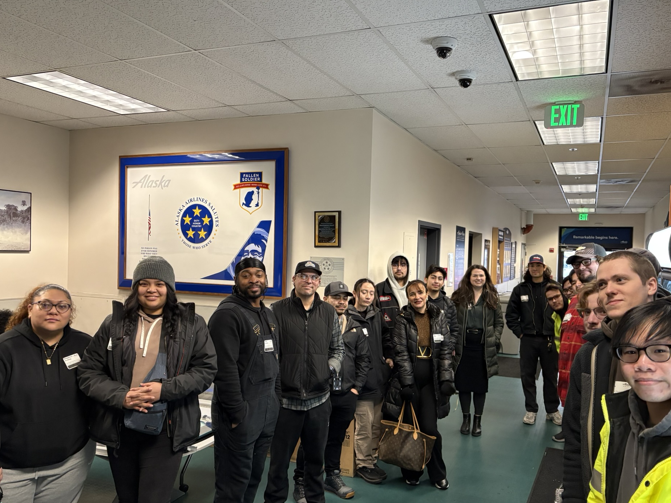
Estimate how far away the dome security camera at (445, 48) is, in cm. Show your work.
Endpoints: (430, 43), (457, 43)
Real span ≈ 16.6 cm
Span in the image = 457 - 430 = 27 px
Focal length ≈ 500 px
Depth = focal length * real span / span in the image = 500 * 16.6 / 27 = 307.4 cm
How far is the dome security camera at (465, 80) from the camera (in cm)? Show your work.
Endpoints: (452, 75), (476, 75)
Real span ≈ 17.2 cm
Span in the image = 476 - 452 = 24 px
Depth = focal length * real span / span in the image = 500 * 17.2 / 24 = 358.3 cm
